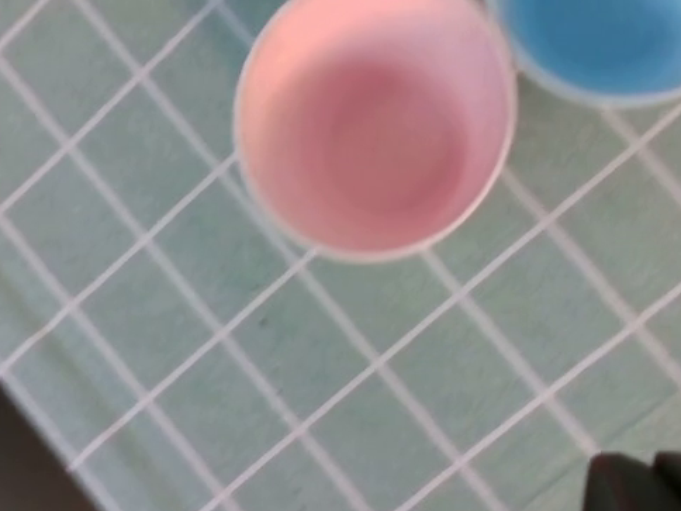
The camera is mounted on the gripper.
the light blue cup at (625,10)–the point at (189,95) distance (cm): 16
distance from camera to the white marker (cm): not in this picture
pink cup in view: yes
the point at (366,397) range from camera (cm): 33
